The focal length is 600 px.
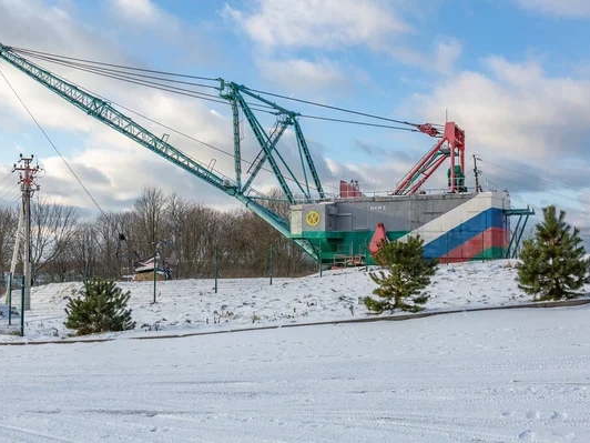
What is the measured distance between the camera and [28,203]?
2938cm

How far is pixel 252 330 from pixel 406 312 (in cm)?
392

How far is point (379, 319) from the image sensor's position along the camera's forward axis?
14.5 meters

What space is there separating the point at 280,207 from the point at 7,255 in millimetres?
28563

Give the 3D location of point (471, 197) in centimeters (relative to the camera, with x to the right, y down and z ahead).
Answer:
(967, -133, 3287)

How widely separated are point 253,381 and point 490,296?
12.5m

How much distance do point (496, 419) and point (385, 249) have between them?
9.09m

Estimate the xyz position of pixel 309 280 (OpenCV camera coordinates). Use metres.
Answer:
(0.67, 2.63, 26.88)

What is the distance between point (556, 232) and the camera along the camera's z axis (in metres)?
15.4

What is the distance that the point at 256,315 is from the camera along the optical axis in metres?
18.4

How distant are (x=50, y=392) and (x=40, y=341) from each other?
6963 millimetres

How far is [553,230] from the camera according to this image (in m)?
15.4

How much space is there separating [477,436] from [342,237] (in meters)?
30.3

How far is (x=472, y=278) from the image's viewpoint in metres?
22.8

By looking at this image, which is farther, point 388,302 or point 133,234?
point 133,234

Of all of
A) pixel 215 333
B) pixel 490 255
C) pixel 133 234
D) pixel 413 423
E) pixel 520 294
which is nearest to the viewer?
pixel 413 423

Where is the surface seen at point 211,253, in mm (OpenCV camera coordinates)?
(-8796, 3379, 62983)

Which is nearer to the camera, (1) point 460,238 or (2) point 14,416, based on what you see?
(2) point 14,416

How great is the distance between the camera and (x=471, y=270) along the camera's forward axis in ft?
81.4

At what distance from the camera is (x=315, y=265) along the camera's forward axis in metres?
54.8

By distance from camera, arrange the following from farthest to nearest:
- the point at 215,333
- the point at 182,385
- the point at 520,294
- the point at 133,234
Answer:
the point at 133,234, the point at 520,294, the point at 215,333, the point at 182,385

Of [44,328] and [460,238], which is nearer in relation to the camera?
[44,328]

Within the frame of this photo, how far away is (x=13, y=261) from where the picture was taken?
29.1m
